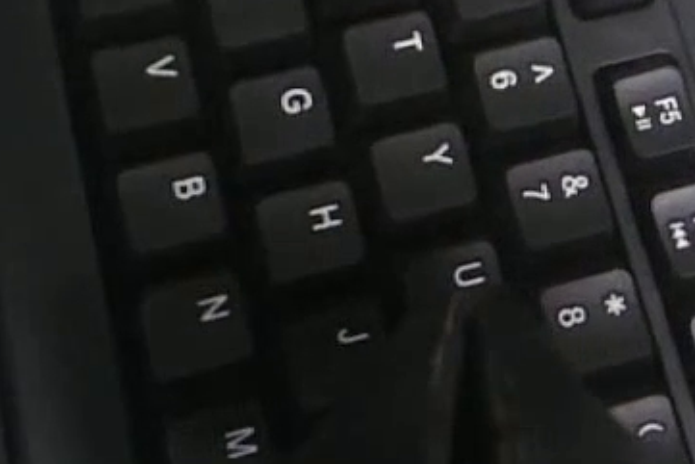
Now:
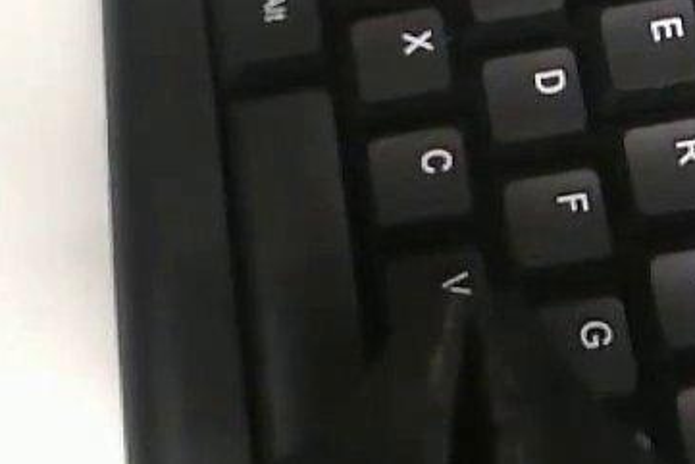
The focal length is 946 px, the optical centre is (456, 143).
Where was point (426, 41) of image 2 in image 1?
out of view
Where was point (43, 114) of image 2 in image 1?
out of view
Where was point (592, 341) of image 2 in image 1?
[292, 108]
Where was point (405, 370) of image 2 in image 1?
on the gripper
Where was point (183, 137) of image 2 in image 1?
out of view
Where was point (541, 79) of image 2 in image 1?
out of view
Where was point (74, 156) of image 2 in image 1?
out of view
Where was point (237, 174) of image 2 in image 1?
out of view
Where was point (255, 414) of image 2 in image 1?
out of view
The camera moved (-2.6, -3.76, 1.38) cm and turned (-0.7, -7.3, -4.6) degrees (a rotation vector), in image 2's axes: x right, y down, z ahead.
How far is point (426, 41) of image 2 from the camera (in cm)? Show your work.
In image 1: out of view, so can't triangulate
Estimated depth ≈ 14.9 cm
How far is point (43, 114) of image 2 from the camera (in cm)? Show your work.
In image 1: out of view, so can't triangulate
Estimated depth ≈ 16.8 cm
